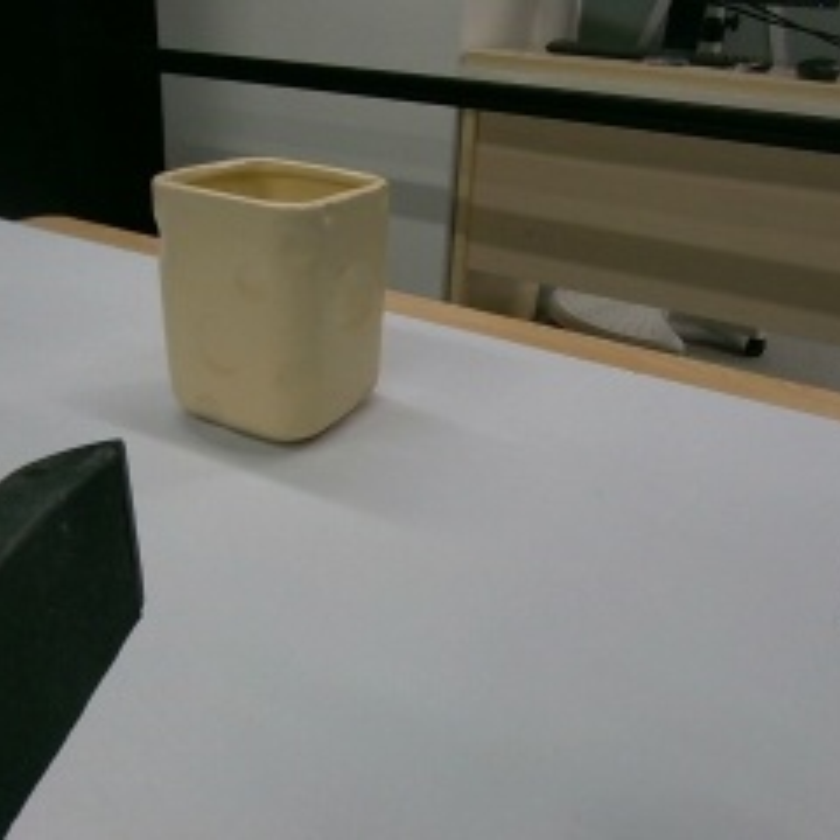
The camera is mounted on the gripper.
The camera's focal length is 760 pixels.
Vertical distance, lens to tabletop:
17.1 centimeters.
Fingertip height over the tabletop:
11.4 centimeters.
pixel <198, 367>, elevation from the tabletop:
3.2 centimeters.
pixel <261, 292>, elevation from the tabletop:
7.4 centimeters.
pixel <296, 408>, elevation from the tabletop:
2.2 centimeters.
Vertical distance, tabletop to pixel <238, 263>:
8.4 centimeters.
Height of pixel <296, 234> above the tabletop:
9.8 centimeters.
